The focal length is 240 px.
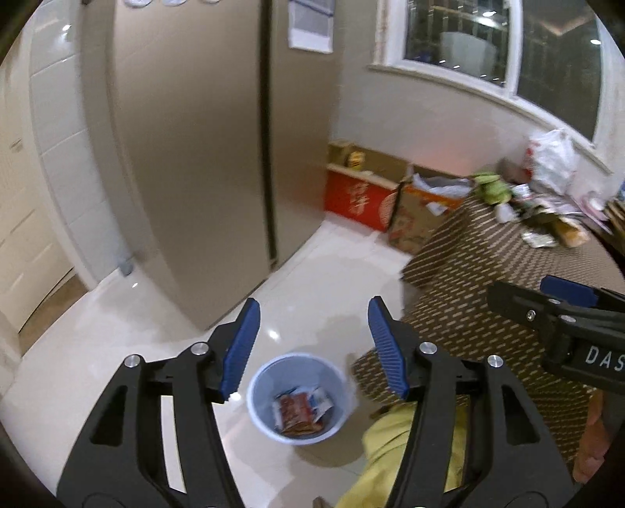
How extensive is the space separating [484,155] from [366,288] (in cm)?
97.3

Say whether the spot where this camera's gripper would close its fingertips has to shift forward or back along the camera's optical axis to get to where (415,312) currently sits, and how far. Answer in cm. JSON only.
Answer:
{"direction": "forward", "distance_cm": 15.8}

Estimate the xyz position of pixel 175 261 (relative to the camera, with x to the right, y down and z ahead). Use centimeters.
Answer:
(-39.9, 5.7, 61.3)

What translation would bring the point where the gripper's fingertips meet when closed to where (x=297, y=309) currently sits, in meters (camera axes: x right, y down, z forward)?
(-0.070, 0.250, 0.857)

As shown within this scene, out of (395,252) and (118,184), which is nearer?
(118,184)

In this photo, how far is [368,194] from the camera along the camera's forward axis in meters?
1.319

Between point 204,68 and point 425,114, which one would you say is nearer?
point 204,68

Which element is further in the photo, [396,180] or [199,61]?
[396,180]

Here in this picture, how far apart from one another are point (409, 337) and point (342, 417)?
0.512 m

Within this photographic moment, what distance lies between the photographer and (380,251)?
129.1 centimetres

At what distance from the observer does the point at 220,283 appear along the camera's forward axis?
827 mm

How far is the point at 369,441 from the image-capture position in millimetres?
283

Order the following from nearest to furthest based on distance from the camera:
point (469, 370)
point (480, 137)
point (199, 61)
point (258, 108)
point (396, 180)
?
point (469, 370)
point (199, 61)
point (258, 108)
point (480, 137)
point (396, 180)

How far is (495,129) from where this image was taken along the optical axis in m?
0.904

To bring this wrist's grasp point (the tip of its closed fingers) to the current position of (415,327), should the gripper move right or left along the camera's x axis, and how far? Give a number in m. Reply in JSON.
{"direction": "right", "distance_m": 0.124}

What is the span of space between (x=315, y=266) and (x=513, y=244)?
3.187 feet

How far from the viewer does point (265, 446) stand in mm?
548

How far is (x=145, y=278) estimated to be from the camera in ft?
3.405

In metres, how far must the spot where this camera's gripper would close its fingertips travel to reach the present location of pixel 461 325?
0.200

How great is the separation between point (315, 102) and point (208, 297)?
857 mm

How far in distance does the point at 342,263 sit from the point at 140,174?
98.4 centimetres

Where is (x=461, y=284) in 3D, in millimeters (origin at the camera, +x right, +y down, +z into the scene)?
(175, 51, 247)

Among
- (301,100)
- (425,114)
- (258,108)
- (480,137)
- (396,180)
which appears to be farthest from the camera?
(396,180)

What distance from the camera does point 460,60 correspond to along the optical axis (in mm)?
918

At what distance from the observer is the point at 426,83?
0.992m

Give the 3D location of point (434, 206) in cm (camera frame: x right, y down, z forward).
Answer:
(57.7, -17.3, 105.8)

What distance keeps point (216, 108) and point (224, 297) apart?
0.669m
